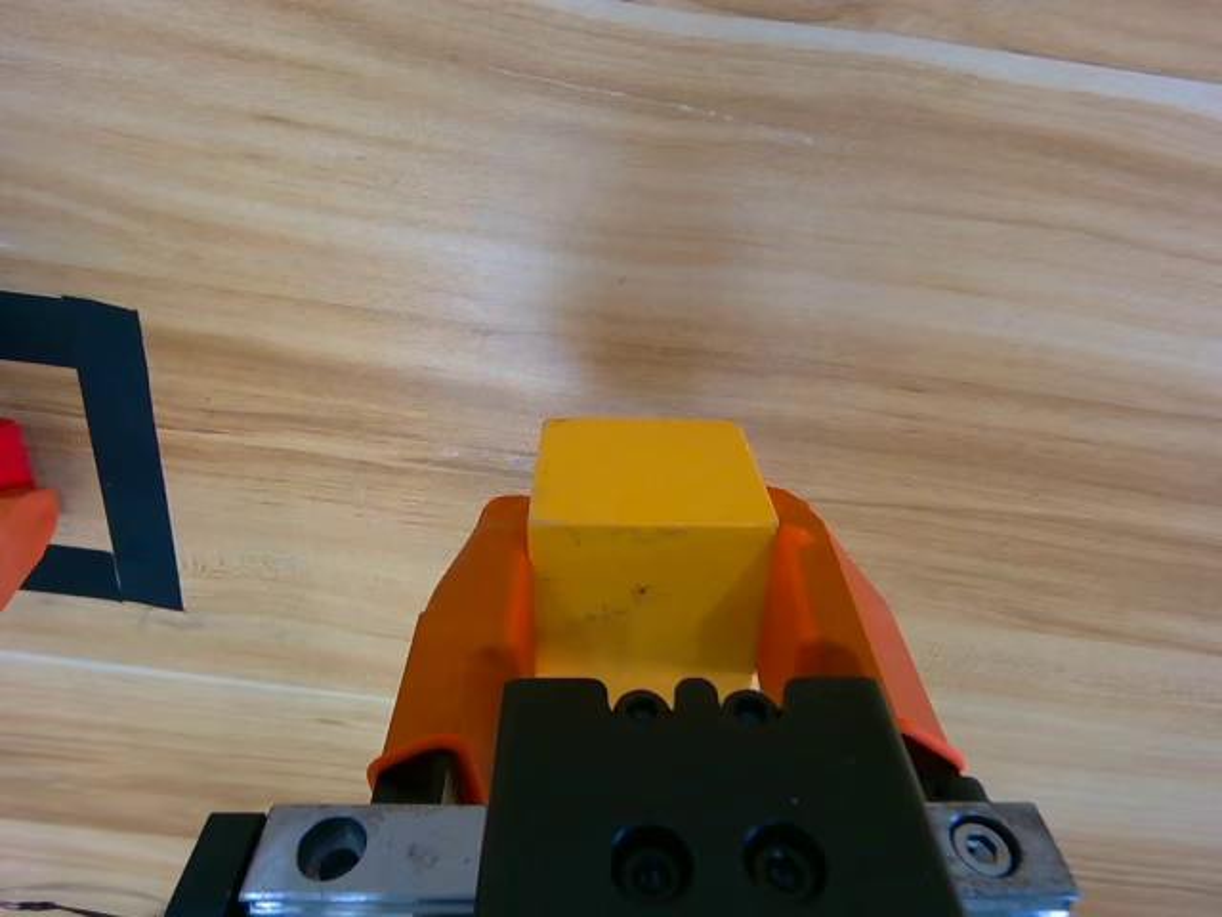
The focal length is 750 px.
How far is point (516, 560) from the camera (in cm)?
12.2
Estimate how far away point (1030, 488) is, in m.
0.217
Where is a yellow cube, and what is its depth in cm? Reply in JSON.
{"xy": [652, 511], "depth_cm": 12.3}
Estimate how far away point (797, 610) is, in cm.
11.0
